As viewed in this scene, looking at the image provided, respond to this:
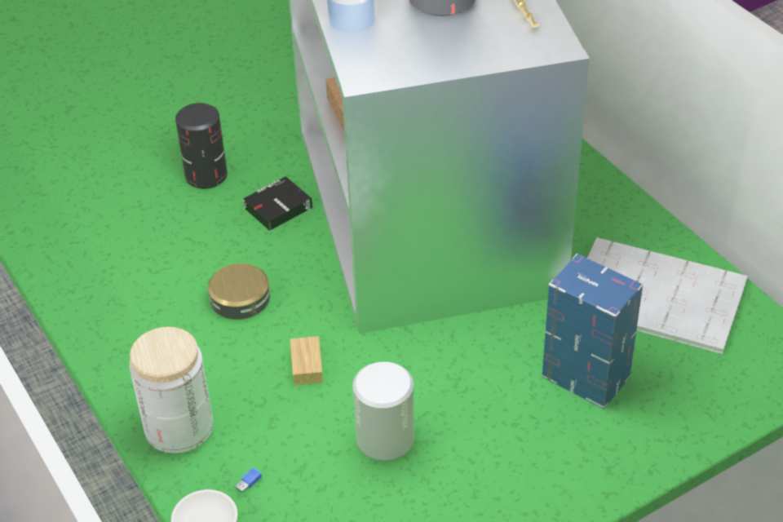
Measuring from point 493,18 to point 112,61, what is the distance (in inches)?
34.93

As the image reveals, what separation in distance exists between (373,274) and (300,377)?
166mm

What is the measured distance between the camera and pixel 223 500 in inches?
66.12

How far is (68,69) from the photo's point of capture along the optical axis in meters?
2.351

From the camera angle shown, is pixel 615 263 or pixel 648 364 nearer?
pixel 648 364

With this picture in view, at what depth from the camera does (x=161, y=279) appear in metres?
1.976

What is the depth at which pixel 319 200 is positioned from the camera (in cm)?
209.2

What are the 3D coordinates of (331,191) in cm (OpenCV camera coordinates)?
(-9.1, -10.5, 207.9)

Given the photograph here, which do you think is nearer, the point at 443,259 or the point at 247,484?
the point at 247,484

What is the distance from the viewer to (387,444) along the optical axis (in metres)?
1.705

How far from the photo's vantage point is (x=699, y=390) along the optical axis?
180.2 centimetres

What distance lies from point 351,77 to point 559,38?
26.2 centimetres

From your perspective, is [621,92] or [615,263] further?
[621,92]

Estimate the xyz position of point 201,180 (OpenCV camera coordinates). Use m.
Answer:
(-0.289, -0.123, 2.100)

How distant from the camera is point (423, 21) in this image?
1.716 metres

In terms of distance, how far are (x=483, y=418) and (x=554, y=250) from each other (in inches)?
10.08

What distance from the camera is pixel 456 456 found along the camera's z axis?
173.3 centimetres
